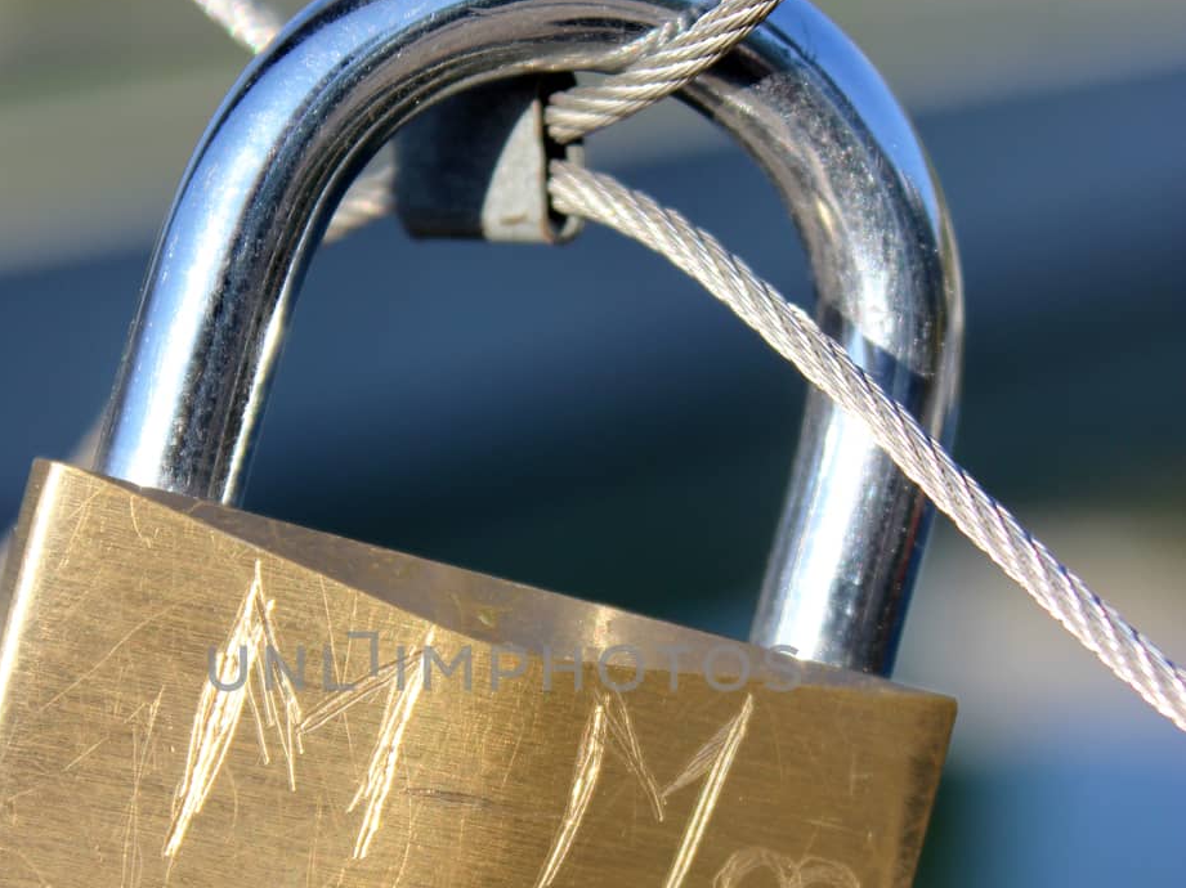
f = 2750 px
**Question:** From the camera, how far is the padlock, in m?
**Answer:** Roughly 0.119 m.

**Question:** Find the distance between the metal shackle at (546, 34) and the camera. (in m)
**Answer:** Roughly 0.122 m.

